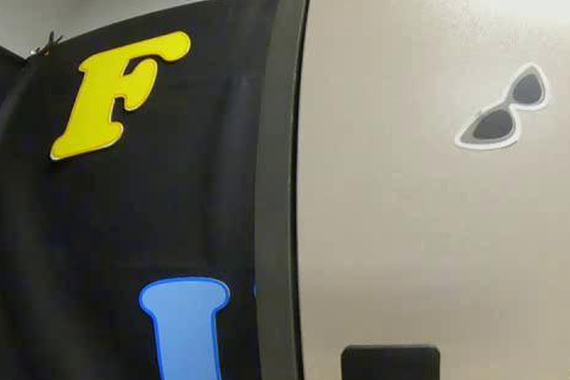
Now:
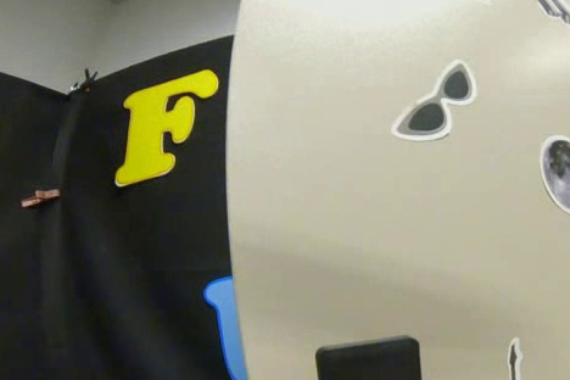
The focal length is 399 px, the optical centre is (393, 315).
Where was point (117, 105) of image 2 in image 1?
[72, 68]
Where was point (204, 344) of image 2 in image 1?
[135, 358]
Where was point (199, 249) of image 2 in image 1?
[135, 241]
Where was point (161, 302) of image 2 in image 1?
[89, 304]
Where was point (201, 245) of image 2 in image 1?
[138, 236]
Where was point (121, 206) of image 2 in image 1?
[52, 184]
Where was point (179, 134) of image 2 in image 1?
[132, 101]
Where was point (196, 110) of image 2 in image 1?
[158, 74]
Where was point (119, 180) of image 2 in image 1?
[56, 153]
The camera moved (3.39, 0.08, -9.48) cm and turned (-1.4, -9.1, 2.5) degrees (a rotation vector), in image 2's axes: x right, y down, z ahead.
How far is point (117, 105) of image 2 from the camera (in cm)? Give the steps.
Same point in image 1: (72, 68)
Lens distortion: too large to triangulate
Estimated depth ≈ 69.6 cm
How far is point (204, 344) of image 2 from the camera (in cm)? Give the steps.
Same point in image 1: (135, 358)
Lens distortion: too large to triangulate
Estimated depth ≈ 77.7 cm
